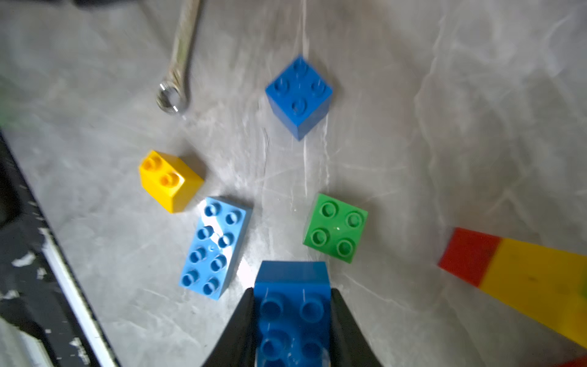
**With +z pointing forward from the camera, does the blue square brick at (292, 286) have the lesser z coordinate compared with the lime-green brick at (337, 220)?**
yes

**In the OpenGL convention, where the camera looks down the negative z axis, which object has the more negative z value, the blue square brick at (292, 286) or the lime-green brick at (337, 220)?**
the lime-green brick

